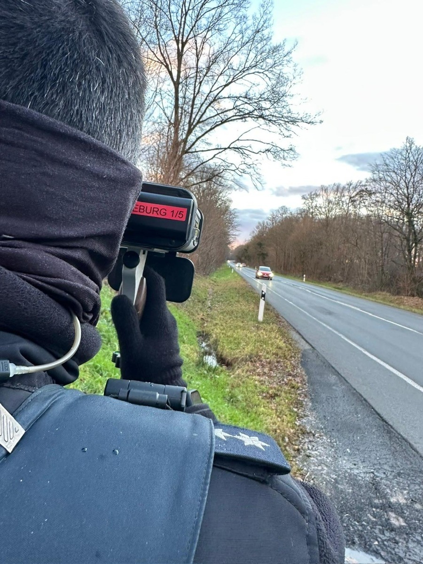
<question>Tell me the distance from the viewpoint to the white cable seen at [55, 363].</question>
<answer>The camera is separated from the white cable seen at [55, 363] by 56.9 cm.</answer>
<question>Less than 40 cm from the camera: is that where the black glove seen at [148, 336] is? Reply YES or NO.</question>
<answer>NO</answer>
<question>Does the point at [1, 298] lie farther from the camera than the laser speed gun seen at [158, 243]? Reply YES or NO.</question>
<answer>NO</answer>
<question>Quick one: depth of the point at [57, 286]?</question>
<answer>Along the camera's viewing axis, the point at [57, 286] is 57.6 cm out.</answer>
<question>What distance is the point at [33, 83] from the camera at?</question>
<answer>Seen from the camera, the point at [33, 83] lies at a depth of 58.7 cm.</answer>
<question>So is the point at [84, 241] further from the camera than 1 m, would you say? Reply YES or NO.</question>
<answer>NO</answer>
